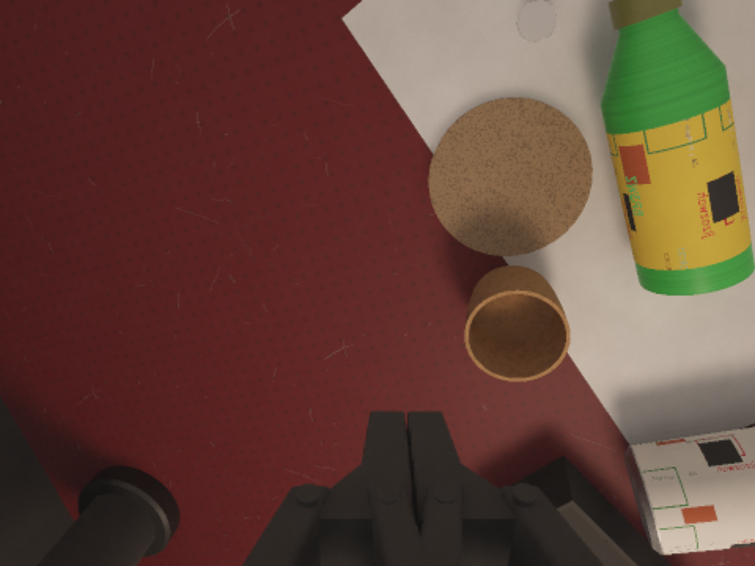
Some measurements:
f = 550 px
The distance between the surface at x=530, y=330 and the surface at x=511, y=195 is 3.5 inches.
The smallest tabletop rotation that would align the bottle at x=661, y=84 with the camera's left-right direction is 70 degrees.
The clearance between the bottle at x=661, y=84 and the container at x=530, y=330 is 1.7 inches.
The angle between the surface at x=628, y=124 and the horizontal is 49 degrees.
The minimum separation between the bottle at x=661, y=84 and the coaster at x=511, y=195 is 0.6 inches.
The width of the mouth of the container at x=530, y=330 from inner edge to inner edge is 2.1 inches.
